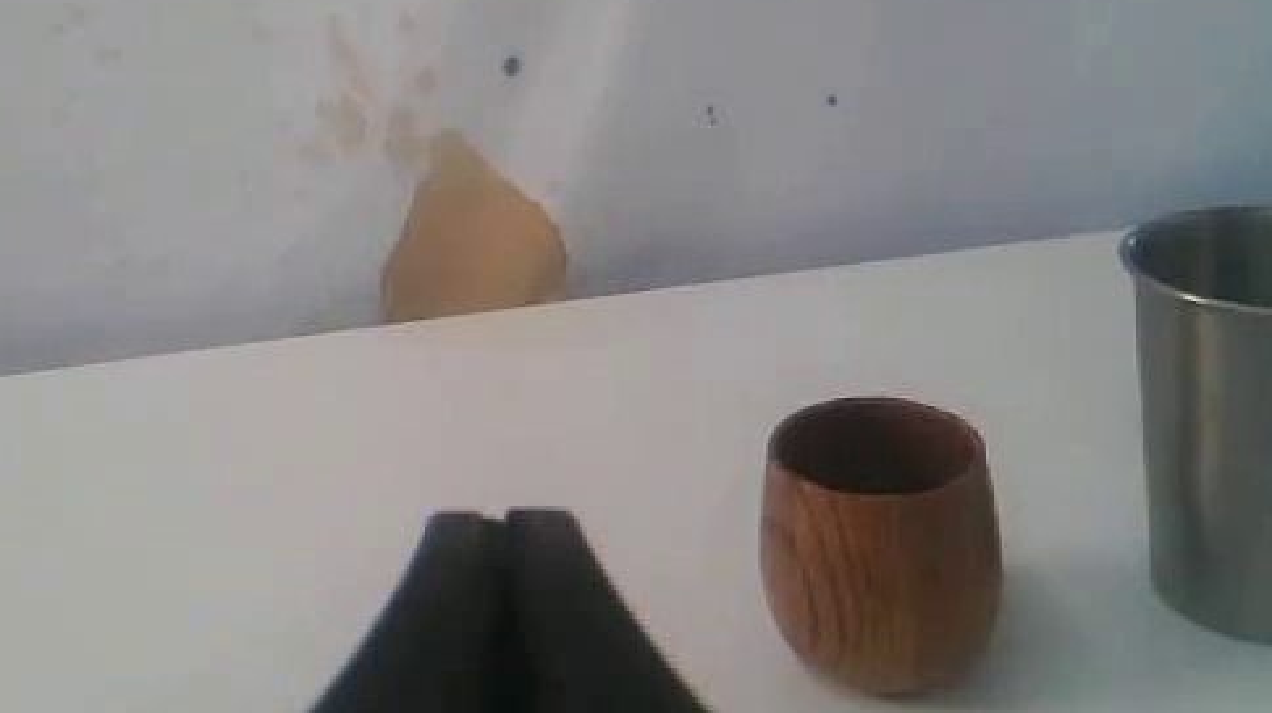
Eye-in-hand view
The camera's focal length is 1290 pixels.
Sliding the steel tumbler near 1231,418 straight sideways out of the frame, which way is the longer trip, right or left? Answer: left
If a visual-servo error is the wooden cup near 877,541's pixel position minus the steel tumbler near 1231,418's, does the x part of that error point left or right? Answer: left
If someone accidentally deleted half the image and the wooden cup near 877,541 survived, which half went, left or right? Answer: left
